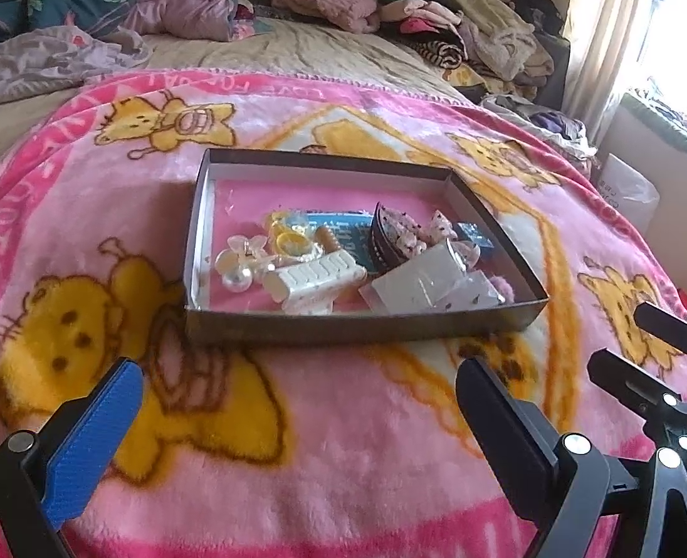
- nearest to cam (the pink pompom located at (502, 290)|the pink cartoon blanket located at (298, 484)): The pink cartoon blanket
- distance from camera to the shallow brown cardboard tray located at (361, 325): 0.26 metres
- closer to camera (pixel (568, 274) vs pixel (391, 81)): Pixel (568, 274)
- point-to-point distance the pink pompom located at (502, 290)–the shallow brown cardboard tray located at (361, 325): 0.14 metres
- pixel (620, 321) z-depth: 0.39 metres
